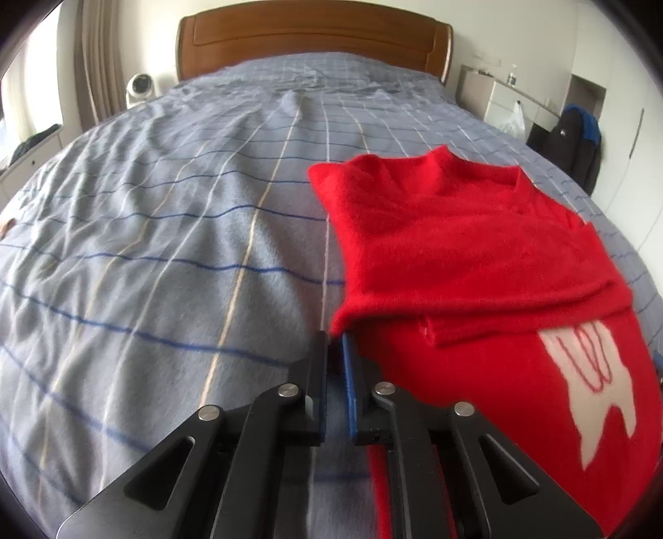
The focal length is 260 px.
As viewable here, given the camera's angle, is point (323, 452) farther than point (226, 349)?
No

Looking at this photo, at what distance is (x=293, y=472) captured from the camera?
2.79 inches

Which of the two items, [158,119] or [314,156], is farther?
[158,119]

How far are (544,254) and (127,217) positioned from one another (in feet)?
1.079

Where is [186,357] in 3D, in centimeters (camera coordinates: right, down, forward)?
(-6.1, 3.6, 9.3)

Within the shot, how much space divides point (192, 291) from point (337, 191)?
0.336 ft

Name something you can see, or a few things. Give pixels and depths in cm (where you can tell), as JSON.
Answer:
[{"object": "wooden headboard", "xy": [311, 42]}, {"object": "white fan", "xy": [140, 88]}, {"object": "small red sweater", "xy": [463, 248], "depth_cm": 13.0}, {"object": "blue-grey checked bedspread", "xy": [165, 248], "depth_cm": 13.6}]

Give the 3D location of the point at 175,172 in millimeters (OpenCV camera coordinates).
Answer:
(-149, -98, 202)

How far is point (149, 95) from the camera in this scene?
1.124 meters

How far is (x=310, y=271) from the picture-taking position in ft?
0.439

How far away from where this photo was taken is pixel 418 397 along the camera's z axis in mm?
87

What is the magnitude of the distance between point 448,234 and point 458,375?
3.32 inches

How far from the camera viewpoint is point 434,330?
10.0 cm

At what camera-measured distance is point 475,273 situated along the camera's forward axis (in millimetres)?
119

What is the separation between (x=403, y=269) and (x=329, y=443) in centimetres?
8.2

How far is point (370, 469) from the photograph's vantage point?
0.238 ft

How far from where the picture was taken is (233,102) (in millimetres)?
459

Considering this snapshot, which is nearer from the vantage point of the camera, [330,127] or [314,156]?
[314,156]
